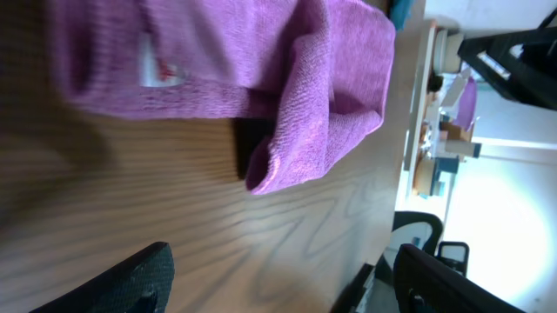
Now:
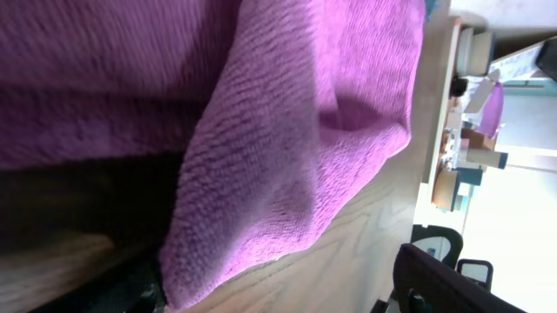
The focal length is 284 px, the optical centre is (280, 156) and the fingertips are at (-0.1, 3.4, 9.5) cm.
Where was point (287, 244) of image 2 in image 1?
[310, 169]
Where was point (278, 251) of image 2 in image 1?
[305, 175]
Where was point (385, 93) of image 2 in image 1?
[367, 89]
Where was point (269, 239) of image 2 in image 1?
[301, 165]
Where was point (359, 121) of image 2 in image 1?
[349, 108]
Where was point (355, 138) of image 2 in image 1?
[345, 117]
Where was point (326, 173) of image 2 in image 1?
[330, 133]
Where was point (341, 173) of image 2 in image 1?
[338, 135]
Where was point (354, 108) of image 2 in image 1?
[345, 99]
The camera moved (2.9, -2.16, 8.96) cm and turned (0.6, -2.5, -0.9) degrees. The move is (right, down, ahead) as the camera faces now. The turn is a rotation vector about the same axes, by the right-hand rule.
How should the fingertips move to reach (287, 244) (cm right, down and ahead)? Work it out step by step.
Same point in image 1: (310, 169)
Lens distortion: small
Corrected for the turn = (310, 169) rotated by (-0.6, 2.5, 0.9) degrees = (322, 173)
Disparity in y = 173 - 244 = -71 px
Pixels from centre = 173 - 156 = 17 px
Depth = (focal length * move down - pixels from centre * move ahead) / disparity = (284 * (-2.16) - 17 * 8.96) / (-71) = (-613.44 - 152.32) / (-71) = -765.76 / (-71) = 10.8 cm
Right of the camera = (x - centre x) * depth / focal length = (287 - 280) * 10.8 / 284 = 0.3 cm
Down from the camera = (y - centre y) * depth / focal length = (244 - 156) * 10.8 / 284 = 3.3 cm
From the fingertips = (right, down, depth) - fingertips = (0.3, 3.3, 10.8) - (-0.1, 3.4, 9.5) = (0.4, -0.1, 1.3) cm
Would the fingertips close on that exact spot? maybe
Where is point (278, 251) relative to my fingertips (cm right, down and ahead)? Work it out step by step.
Same point in image 1: (305, 175)
Lens distortion: small
Corrected for the turn = (305, 175) rotated by (-0.6, 2.5, 0.9) degrees = (317, 179)
Disparity in y = 179 - 251 = -72 px
Pixels from centre = 179 - 156 = 23 px
Depth = (focal length * move down - pixels from centre * move ahead) / disparity = (284 * (-2.16) - 23 * 8.96) / (-72) = (-613.44 - 206.08) / (-72) = -819.52 / (-72) = 11.4 cm
Right of the camera = (x - centre x) * depth / focal length = (278 - 280) * 11.4 / 284 = -0.1 cm
Down from the camera = (y - centre y) * depth / focal length = (251 - 156) * 11.4 / 284 = 3.8 cm
From the fingertips = (right, down, depth) - fingertips = (-0.1, 3.8, 11.4) - (-0.1, 3.4, 9.5) = (0.0, 0.4, 1.9) cm
Would the fingertips close on that exact spot? maybe
